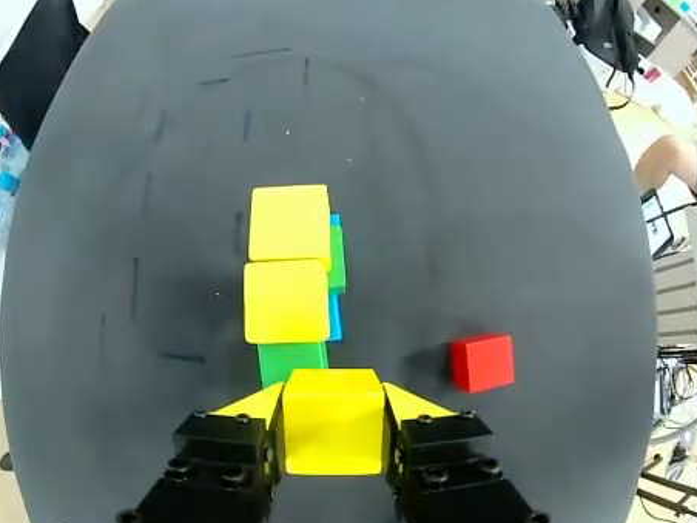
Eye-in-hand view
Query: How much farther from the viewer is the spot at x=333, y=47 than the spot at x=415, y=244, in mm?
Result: Roughly 40 mm.
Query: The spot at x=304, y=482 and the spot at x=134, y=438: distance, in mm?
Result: Roughly 133 mm.
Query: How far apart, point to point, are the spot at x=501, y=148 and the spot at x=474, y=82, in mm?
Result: Roughly 74 mm.
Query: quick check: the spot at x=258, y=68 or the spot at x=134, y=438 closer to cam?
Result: The spot at x=134, y=438.
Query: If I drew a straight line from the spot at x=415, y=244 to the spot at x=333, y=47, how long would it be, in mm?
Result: Roughly 200 mm.
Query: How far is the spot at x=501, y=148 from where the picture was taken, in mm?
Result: Roughly 235 mm.
